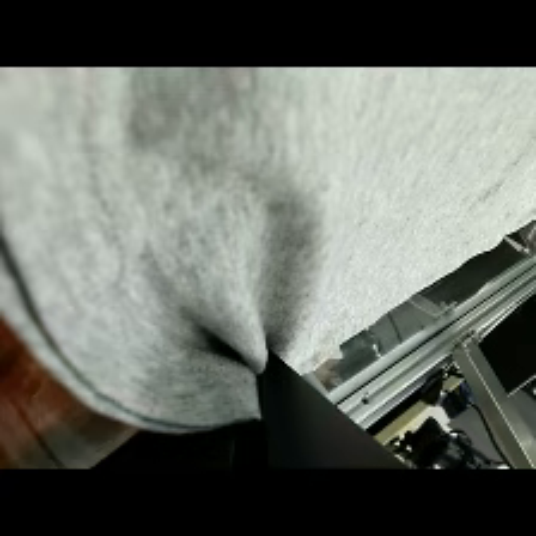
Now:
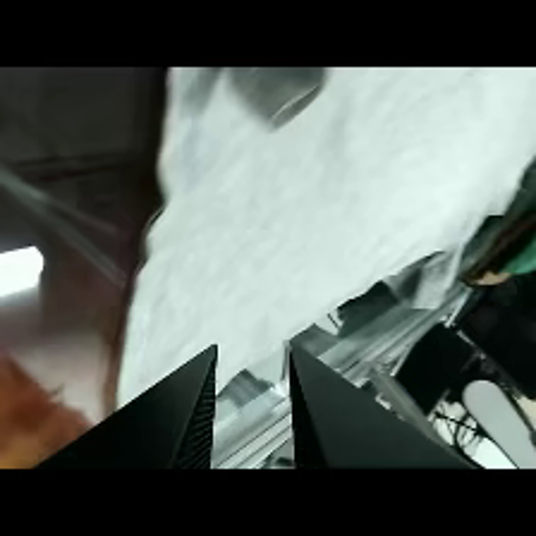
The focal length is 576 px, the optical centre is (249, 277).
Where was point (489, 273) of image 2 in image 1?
out of view
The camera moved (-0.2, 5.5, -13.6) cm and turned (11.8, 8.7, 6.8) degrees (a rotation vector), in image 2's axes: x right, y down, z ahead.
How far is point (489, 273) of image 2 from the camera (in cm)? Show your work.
Same point in image 1: out of view, so can't triangulate
Depth ~ 97.0 cm
